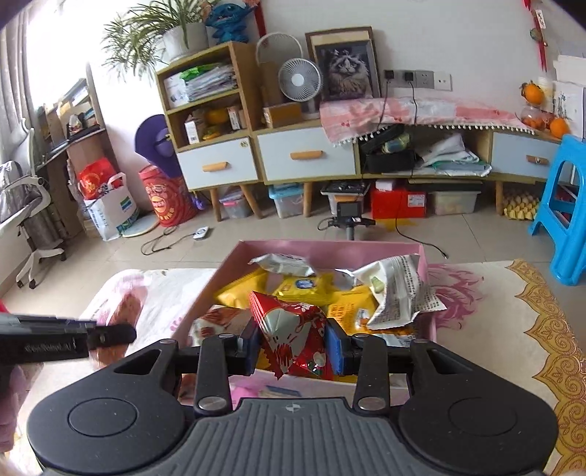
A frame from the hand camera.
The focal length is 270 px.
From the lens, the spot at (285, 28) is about 88.7 centimeters away.
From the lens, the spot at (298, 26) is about 86.9 centimeters away.
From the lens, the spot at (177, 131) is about 105.5 centimeters away.
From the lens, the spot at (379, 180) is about 102.1 centimeters away.
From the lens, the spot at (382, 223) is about 104.9 centimeters away.
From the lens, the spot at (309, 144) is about 95.7 centimeters away.
